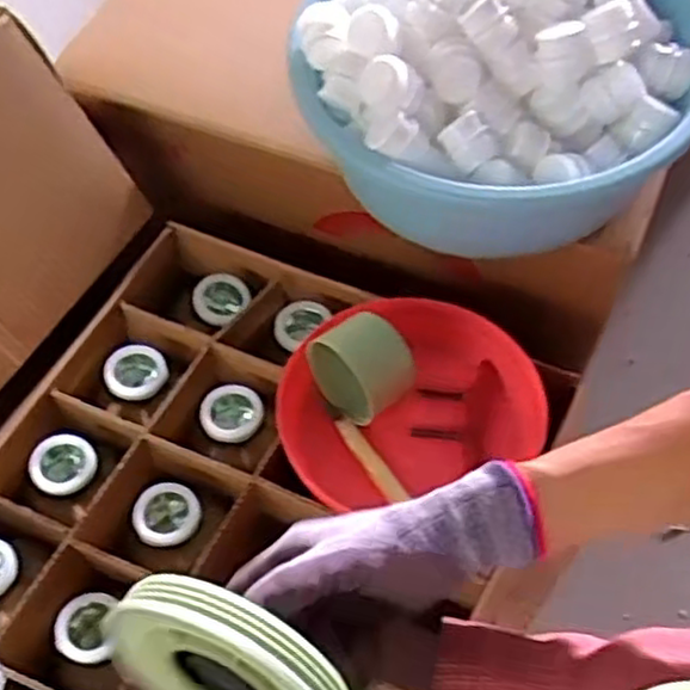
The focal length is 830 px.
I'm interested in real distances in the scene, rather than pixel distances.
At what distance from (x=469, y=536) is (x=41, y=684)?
1.379 ft

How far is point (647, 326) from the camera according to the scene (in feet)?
3.68

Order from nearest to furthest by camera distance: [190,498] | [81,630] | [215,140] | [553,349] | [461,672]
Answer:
[461,672], [81,630], [190,498], [215,140], [553,349]

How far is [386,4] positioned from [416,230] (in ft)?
0.66

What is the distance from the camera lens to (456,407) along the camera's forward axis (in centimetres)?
76.6

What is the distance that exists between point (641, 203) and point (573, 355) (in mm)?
336

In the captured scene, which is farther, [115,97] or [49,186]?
[115,97]

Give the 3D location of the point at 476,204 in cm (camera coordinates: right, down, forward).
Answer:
(10.9, -11.5, 70.2)

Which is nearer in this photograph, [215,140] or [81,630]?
[81,630]

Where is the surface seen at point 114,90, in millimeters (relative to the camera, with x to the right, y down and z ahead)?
(-266, -290, 973)

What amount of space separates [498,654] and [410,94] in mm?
478

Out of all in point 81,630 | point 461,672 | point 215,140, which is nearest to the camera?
point 461,672

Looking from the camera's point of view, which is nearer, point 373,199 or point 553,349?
point 373,199

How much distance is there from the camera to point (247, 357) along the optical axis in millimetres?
820

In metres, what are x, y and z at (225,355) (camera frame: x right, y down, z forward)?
(-0.120, 0.011, 0.827)

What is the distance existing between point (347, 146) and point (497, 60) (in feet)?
0.58

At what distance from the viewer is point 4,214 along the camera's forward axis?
0.80 metres

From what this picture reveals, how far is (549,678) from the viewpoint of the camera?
1.321ft

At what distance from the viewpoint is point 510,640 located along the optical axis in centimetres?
42.9

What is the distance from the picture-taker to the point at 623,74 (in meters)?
0.77

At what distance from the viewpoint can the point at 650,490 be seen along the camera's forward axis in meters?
0.42

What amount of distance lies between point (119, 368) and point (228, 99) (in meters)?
0.39

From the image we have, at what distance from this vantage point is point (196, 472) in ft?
2.54
